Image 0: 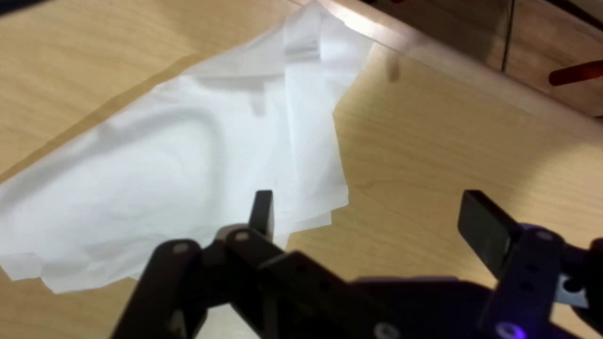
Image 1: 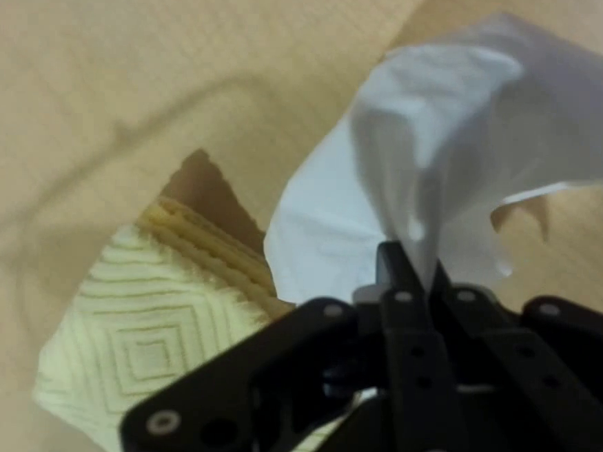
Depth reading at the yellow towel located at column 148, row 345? 290 millimetres.
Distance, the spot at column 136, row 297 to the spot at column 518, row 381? 233 millimetres.
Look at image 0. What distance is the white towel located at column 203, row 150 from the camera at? 226 millimetres.
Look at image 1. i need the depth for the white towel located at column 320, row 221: 185 millimetres.
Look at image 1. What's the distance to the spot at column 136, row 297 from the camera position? 282 millimetres.
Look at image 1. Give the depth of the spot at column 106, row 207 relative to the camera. 344 millimetres.
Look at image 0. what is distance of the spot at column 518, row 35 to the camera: 1135 millimetres.
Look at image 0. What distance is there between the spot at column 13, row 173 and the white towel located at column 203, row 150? 117 millimetres.
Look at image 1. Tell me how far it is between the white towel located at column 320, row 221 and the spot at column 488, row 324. 82 millimetres.
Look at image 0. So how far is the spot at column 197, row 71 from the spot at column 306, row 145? 88 millimetres.
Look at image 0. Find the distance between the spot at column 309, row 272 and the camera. 90 millimetres.
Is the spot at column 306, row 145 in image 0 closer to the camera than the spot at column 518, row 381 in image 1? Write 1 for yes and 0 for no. 0
